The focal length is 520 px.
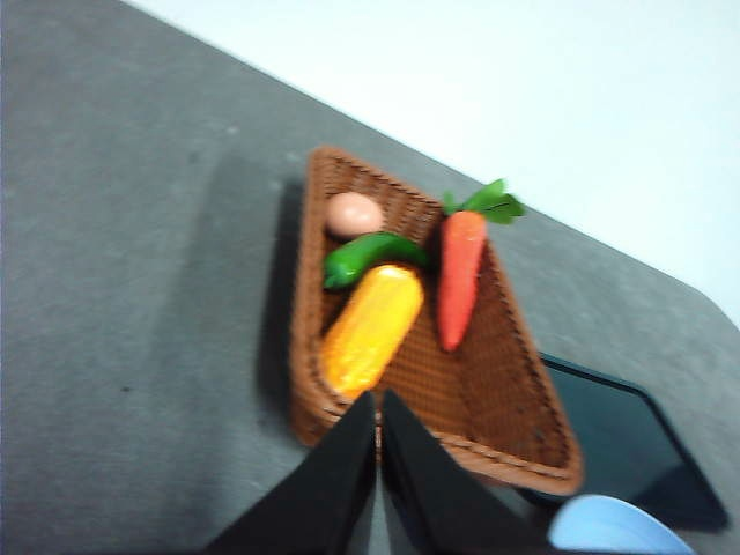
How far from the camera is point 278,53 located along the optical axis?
2.277ft

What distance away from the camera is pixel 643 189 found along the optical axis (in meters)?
0.934

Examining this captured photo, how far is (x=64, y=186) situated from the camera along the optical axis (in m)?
0.354

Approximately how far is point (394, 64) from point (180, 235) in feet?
1.521

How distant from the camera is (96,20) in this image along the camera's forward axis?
555mm

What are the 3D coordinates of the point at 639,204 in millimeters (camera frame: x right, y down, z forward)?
(473, -134, 956)

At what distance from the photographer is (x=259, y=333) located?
350 millimetres

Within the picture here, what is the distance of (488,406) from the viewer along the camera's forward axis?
1.258ft

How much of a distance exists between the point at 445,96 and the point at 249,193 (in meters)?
0.413

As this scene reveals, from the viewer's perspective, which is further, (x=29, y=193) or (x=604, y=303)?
(x=604, y=303)

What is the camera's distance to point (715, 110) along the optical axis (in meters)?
0.845

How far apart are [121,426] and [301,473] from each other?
0.693ft

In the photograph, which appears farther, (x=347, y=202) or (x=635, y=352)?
(x=635, y=352)

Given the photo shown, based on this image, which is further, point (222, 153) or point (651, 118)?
point (651, 118)

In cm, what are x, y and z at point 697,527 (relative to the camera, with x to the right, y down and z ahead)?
(28.0, 22.0, 46.2)

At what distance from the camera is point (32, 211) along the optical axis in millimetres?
325

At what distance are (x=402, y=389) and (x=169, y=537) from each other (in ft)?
0.587

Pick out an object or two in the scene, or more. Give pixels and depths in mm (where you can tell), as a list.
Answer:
- basket [509,444]
- carrot [459,279]: 453 mm
- corn [370,330]: 326 mm
